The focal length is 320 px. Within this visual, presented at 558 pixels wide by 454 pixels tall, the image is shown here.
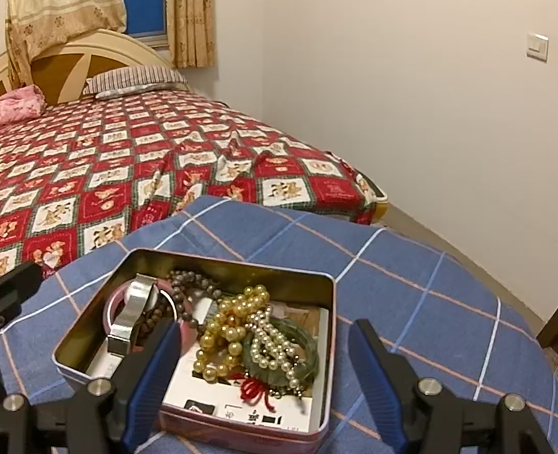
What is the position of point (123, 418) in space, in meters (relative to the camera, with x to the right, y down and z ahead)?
(-0.038, 0.047, 0.060)

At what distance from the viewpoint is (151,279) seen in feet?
0.831

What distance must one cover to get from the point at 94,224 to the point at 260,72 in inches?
90.23

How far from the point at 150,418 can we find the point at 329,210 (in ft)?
1.553

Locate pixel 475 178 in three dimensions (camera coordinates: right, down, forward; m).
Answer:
(0.810, -0.206, 1.100)

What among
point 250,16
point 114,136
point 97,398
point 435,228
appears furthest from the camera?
point 250,16

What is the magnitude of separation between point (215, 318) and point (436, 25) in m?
1.411

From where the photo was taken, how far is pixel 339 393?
0.217 m

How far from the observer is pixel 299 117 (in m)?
2.067

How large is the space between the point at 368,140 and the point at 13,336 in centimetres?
166.0

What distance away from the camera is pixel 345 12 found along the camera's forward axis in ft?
4.592

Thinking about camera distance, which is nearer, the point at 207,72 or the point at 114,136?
the point at 114,136

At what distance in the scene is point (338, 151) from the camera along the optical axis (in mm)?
1825

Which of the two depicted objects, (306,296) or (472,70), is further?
(472,70)

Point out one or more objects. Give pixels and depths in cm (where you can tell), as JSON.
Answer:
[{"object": "red patterned quilt", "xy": [91, 182], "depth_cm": 49.2}, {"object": "silver watch", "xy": [134, 305], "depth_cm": 22.8}, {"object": "green bangle", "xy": [311, 357]}, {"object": "blue checked cloth", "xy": [414, 305], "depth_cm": 29.8}, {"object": "open metal tin", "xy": [324, 290], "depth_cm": 27.7}]

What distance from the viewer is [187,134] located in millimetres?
793

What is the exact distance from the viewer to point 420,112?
125.2 centimetres

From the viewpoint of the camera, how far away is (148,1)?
1661 millimetres
